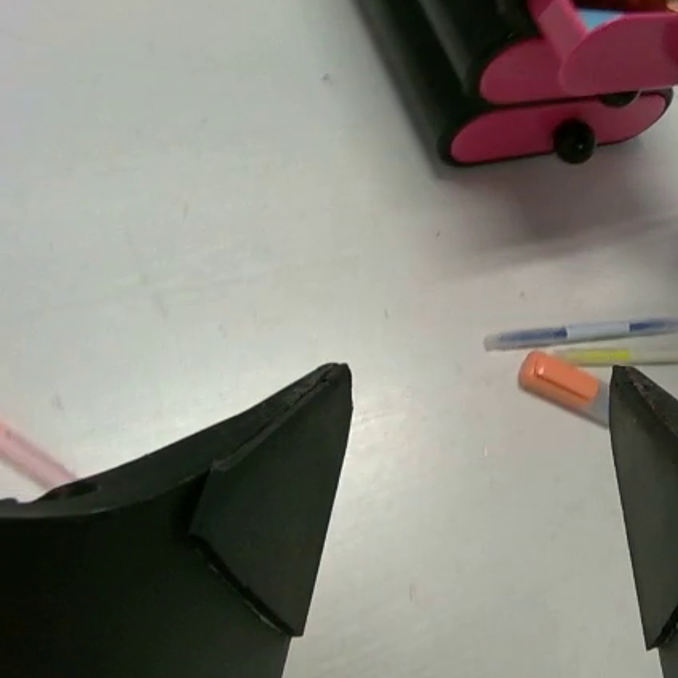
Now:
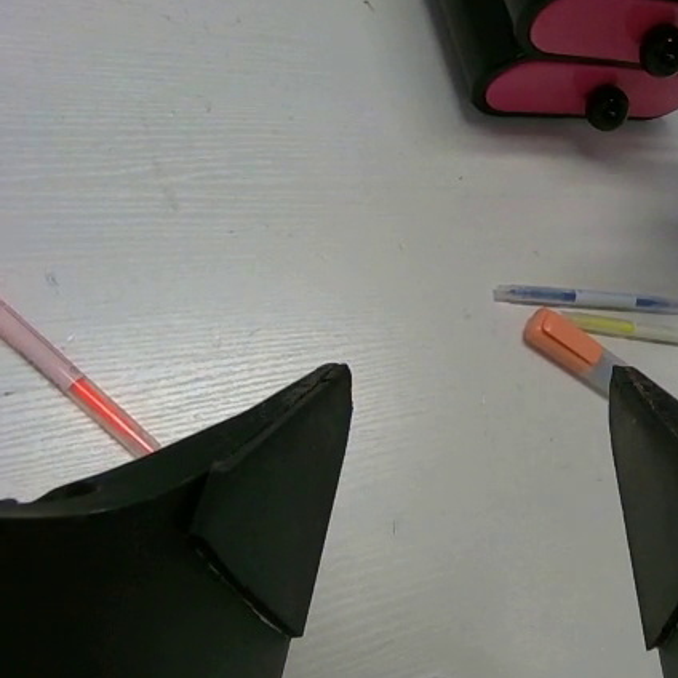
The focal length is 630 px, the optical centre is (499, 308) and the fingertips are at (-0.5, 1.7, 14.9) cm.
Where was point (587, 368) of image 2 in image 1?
[585, 403]
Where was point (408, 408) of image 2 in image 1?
[411, 472]
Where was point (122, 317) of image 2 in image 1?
[125, 426]
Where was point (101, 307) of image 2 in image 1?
[105, 421]
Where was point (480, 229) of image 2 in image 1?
[463, 282]
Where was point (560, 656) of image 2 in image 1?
out of view
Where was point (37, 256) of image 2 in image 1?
[41, 383]
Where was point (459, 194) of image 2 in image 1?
[438, 250]
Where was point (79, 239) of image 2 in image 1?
[78, 359]
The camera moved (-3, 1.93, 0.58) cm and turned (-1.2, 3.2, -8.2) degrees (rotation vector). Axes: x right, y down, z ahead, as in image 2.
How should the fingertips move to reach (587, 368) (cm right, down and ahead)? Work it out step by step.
In image 1: (585, 403)
Lens distortion: small
Corrected for the turn = (585, 403) rotated by (1.2, -3.2, 8.2) degrees = (536, 398)
Shift in x = 536 - 587 = -51 px
Pixels from centre = 536 - 499 = 37 px
Depth = (focal length * move right - pixels from centre * move ahead) / shift = (630 * (-3) - 37 * 0.58) / (-51) = (-1890 - 21.46) / (-51) = -1911.46 / (-51) = 37.5 cm
Right of the camera = (x - centre x) * depth / focal length = (587 - 499) * 37.5 / 630 = 5.2 cm
Down from the camera = (y - centre y) * depth / focal length = (368 - 308) * 37.5 / 630 = 3.6 cm
Offset = (right, down, depth) - fingertips = (5.2, 3.6, 37.5) - (-0.5, 1.7, 14.9) = (5.7, 1.9, 22.6) cm
Would closing now pinch that exact spot? no
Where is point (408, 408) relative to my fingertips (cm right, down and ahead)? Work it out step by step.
In image 1: (411, 472)
Lens distortion: small
Corrected for the turn = (411, 472) rotated by (1.2, -3.2, 8.2) degrees = (354, 443)
Shift in x = 354 - 408 = -54 px
Pixels from centre = 354 - 499 = -145 px
Depth = (focal length * move right - pixels from centre * move ahead) / shift = (630 * (-3) - (-145) * 0.58) / (-54) = (-1890 - (-84.1)) / (-54) = -1805.9 / (-54) = 33.4 cm
Right of the camera = (x - centre x) * depth / focal length = (408 - 499) * 33.4 / 630 = -4.8 cm
Down from the camera = (y - centre y) * depth / focal length = (408 - 308) * 33.4 / 630 = 5.3 cm
Offset = (right, down, depth) - fingertips = (-4.8, 5.3, 33.4) - (-0.5, 1.7, 14.9) = (-4.3, 3.6, 18.5) cm
Would closing now pinch that exact spot? no
